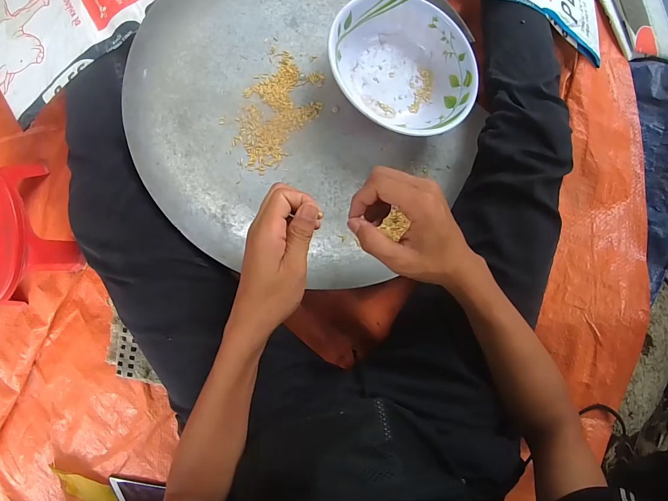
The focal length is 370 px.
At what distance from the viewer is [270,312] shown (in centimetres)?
30.2

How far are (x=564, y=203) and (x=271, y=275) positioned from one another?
0.47 m

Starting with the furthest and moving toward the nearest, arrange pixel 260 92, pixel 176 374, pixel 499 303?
1. pixel 260 92
2. pixel 176 374
3. pixel 499 303

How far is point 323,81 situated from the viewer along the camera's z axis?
45.4cm

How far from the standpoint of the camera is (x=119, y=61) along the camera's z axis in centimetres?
39.0

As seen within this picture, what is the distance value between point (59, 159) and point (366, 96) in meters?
0.49

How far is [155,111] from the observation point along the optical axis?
1.285 feet

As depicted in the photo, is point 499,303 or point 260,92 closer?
point 499,303

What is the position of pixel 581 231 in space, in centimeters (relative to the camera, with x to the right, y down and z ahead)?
(39.3, -2.0, 47.9)

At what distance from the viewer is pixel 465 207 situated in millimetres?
406

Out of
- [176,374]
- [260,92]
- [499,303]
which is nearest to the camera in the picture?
[499,303]

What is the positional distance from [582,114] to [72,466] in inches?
42.88

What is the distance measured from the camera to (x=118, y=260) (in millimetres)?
349

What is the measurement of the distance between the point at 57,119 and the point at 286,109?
38.0cm

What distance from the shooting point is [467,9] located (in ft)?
1.48

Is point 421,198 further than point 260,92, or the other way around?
point 260,92

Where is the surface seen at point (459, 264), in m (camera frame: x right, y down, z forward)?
(0.113, 0.014, 0.316)

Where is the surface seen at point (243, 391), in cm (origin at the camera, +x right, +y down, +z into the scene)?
(-8.0, 13.4, 32.1)

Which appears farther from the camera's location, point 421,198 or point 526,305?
point 526,305

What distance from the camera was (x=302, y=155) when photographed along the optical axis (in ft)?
1.50

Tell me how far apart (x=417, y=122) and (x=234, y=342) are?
34.8cm

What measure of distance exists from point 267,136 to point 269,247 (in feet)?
0.68

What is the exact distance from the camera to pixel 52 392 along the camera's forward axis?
482 millimetres
